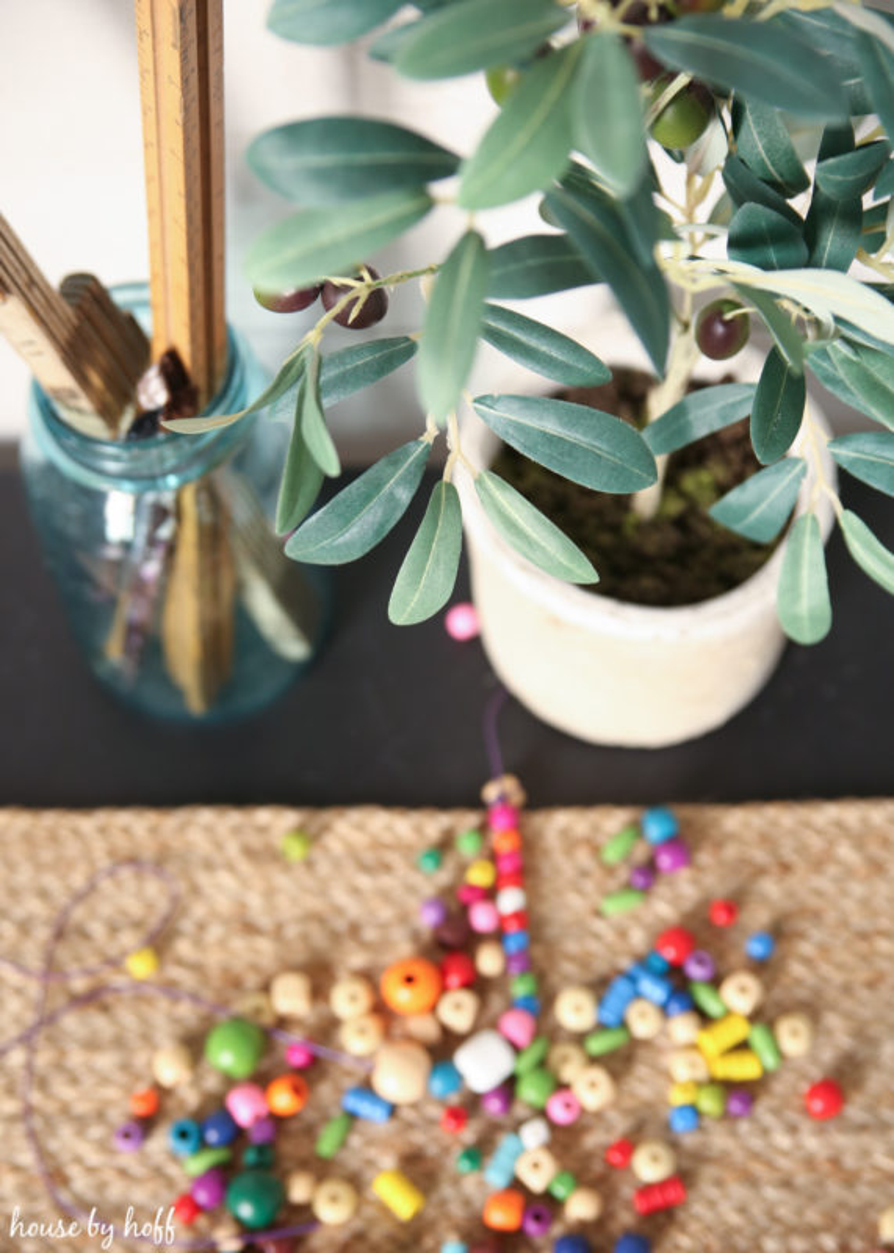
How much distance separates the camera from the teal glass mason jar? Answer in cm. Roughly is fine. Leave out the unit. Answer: 61
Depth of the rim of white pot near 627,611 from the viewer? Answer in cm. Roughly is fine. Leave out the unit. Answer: 58
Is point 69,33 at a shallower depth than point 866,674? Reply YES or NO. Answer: YES
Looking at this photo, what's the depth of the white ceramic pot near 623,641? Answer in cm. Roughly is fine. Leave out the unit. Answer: 58
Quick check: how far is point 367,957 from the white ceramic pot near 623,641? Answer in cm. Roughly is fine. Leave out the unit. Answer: 15
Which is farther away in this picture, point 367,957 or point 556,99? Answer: point 367,957
